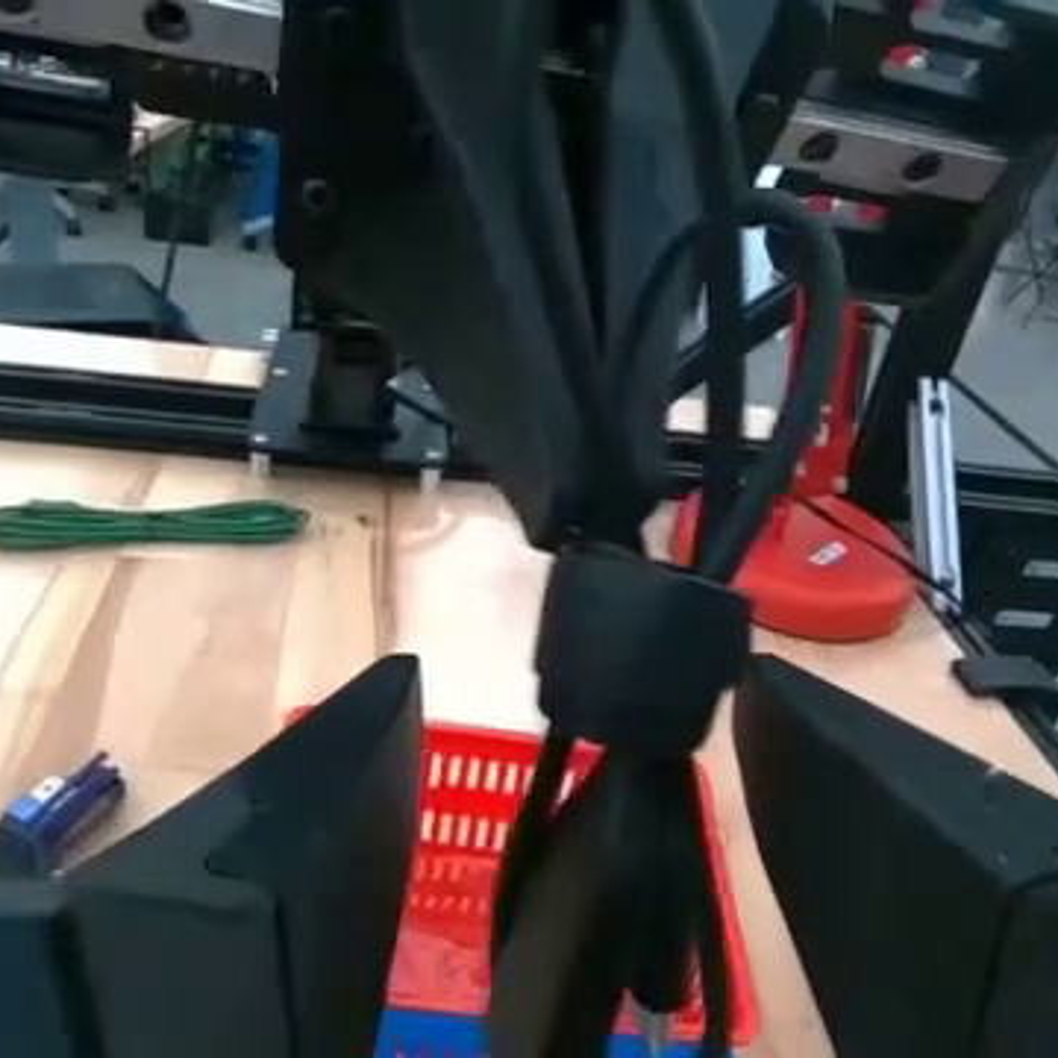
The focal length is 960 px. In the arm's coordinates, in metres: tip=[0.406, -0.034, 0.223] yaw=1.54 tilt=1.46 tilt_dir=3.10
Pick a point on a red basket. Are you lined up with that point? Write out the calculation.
Red basket: pixel (480, 762)
Spot straight below the gripper: (586, 705)
Gap right in the image ~ 0.006 m (as if seen from straight overhead; perspective puts the point's pixel left of the landing spot)
Gap up in the image ~ 0.188 m (as if seen from straight overhead; perspective puts the point's pixel below the landing spot)
Image right, in the arm's axes = (cos(yaw), sin(yaw)) = (cos(1.54), sin(1.54)) = (0.031, 1.000)
Image up, in the arm's axes = (-sin(yaw), cos(yaw)) = (-1.000, 0.031)
Move = gap right * image right + gap up * image up = 0.006 * (0.031, 1.000) + 0.188 * (-1.000, 0.031) = (-0.188, 0.012) m
New position = tip + move = (0.406, -0.034) + (-0.188, 0.012) = (0.218, -0.022) m
Distance to move = sqrt((-0.188)**2 + 0.012**2) = 0.188 m
Lined up (within 0.02 m)? 0.188 >= 0.02, so no
